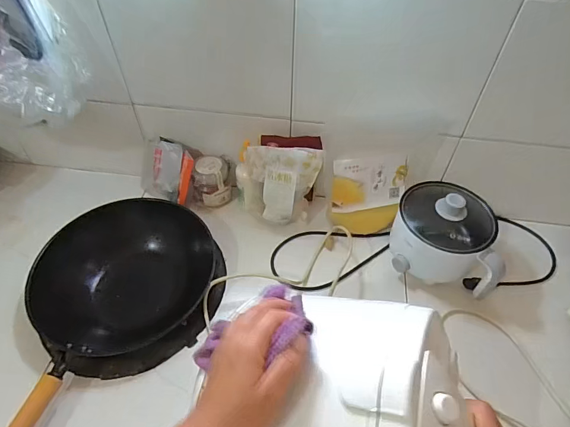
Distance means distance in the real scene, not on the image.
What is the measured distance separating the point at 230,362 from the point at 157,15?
1.939 feet

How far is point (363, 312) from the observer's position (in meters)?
0.402

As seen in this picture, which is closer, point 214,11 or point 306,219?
point 214,11

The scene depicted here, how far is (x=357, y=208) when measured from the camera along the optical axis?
2.574ft

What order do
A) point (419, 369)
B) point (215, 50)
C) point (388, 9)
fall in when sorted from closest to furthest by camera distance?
point (419, 369)
point (388, 9)
point (215, 50)

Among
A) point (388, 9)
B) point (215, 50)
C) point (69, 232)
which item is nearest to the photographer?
point (388, 9)

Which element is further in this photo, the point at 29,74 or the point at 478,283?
the point at 478,283

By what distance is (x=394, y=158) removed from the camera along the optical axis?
0.733m

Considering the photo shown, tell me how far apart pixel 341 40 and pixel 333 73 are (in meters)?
0.054

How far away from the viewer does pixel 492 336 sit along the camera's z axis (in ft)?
2.260

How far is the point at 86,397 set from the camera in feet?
1.990

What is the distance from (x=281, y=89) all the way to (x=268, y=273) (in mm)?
360

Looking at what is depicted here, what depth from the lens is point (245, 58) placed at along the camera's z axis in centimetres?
66.8

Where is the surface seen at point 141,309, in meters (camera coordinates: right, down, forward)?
(-0.283, 0.189, 0.739)

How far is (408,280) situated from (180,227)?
458 millimetres

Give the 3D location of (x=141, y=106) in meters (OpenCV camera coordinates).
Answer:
(-0.300, -0.223, 0.783)

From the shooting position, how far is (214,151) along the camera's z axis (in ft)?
2.952

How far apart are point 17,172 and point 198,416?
3.011 ft

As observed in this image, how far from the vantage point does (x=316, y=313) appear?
1.337 feet

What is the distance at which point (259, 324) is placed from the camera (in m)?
0.329

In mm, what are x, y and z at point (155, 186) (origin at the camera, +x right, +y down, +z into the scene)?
(-294, -62, 855)

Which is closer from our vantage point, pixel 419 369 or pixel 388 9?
pixel 419 369

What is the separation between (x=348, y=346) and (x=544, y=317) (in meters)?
0.552
